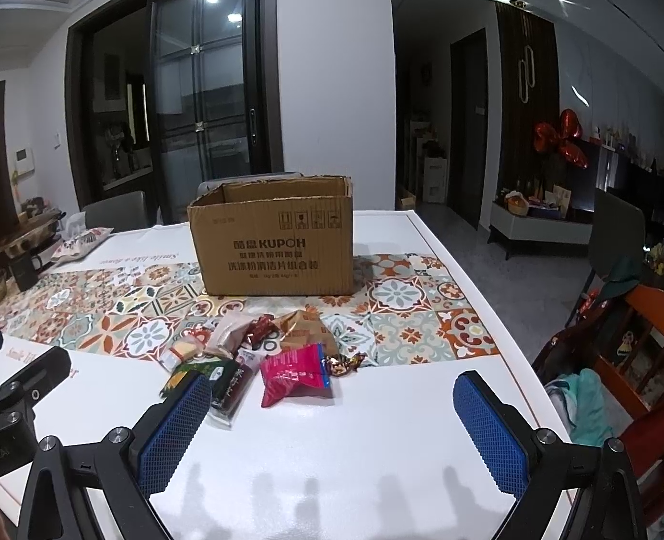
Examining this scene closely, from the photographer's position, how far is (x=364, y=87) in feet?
4.21

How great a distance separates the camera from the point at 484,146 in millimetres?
2387

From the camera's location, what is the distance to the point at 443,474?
0.627ft

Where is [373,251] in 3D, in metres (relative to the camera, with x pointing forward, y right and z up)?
(0.568, 0.080, 0.035)

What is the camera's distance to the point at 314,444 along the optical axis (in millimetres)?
226

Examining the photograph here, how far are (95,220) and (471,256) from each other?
2.43 metres

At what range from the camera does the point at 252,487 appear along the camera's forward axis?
187mm

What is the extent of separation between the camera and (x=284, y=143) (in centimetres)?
142.4

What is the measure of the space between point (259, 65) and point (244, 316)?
4.973 ft

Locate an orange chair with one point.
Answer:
[653,337]

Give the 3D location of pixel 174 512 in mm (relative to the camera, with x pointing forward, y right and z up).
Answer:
(155, -131, -197)

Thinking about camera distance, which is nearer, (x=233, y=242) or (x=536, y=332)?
(x=233, y=242)

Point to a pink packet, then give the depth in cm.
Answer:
(297, 376), 26.0 cm

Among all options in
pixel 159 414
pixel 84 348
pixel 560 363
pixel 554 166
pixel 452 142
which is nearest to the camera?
pixel 159 414

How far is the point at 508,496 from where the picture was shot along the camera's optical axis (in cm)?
15.8

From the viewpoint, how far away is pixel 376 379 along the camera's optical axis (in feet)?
0.96

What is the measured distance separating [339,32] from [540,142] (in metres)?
1.87

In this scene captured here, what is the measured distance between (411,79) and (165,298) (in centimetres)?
455.3
